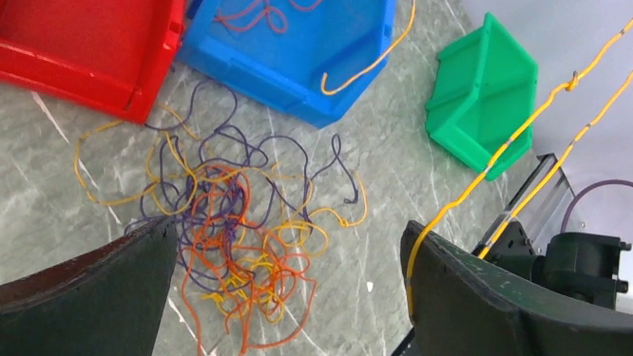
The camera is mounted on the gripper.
Input: How far must the jaws travel forward to reach the level of the blue bin at (343,33)?
A: 11 inches
B: 47 inches
C: 23 inches
D: 94 inches
Output: A
Input: From fingertips to the glossy red plastic bin at (67,13), what's the distance?
A: 7 inches
B: 4 inches
C: 19 inches
D: 11 inches
Output: D
Input: hmm, the blue bin at (343,33)... left of my hand or right?
A: right
B: left
Output: A
